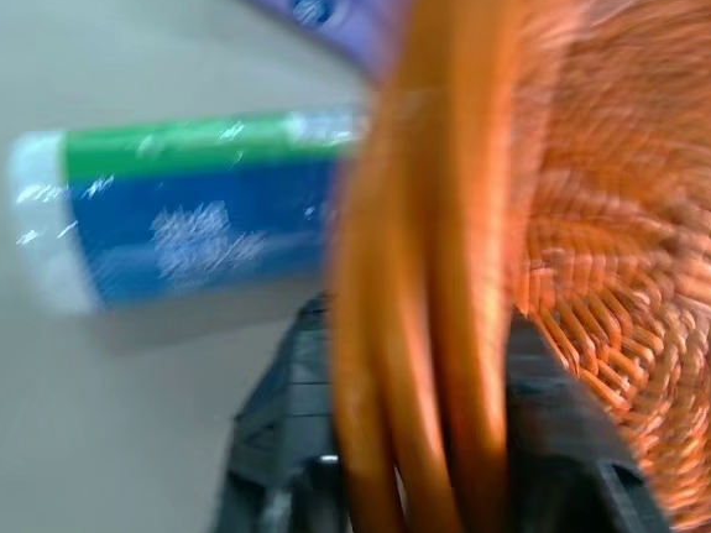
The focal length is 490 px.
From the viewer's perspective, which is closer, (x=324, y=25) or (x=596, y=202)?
(x=596, y=202)

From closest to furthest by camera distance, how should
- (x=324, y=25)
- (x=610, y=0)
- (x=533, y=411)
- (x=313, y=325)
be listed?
(x=533, y=411)
(x=313, y=325)
(x=610, y=0)
(x=324, y=25)

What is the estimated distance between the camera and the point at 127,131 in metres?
0.139

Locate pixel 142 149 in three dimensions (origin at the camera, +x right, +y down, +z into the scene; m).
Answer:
(-0.060, -0.033, 0.136)

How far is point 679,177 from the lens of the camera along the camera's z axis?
15.8 cm

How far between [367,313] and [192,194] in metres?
0.090

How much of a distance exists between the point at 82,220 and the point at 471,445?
0.117 meters

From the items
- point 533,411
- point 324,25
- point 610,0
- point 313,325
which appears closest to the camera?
point 533,411

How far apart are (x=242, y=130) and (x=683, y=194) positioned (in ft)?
0.471

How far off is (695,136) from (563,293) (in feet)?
0.214

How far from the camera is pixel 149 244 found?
0.136m

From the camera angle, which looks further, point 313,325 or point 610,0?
point 610,0

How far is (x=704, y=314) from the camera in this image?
16.7cm

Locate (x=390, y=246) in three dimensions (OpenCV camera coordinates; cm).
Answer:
(0.5, -0.3, 7.0)

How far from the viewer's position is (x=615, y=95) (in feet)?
0.458

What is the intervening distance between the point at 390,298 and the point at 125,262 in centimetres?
9.8

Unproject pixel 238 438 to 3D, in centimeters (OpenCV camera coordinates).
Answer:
(-1.5, 2.2, 6.1)

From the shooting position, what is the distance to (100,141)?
134mm

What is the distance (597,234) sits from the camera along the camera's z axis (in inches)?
6.21

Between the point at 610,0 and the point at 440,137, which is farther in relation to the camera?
the point at 610,0

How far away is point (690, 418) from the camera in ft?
0.524

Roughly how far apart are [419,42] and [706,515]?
0.159 meters

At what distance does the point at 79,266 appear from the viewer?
0.132 m
